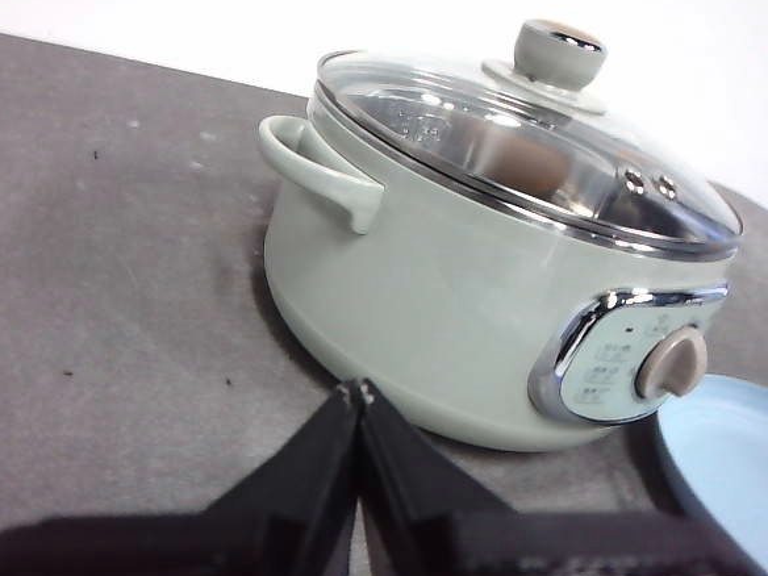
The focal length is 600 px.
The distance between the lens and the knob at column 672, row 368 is 26.6 centimeters.
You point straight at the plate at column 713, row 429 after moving 22.7 centimeters right and 15.2 centimeters down.
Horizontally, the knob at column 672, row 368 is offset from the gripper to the right.
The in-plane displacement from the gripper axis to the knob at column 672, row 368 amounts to 14.0 centimeters right and 5.9 centimeters down.
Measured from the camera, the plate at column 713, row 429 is 38.2 centimeters away.
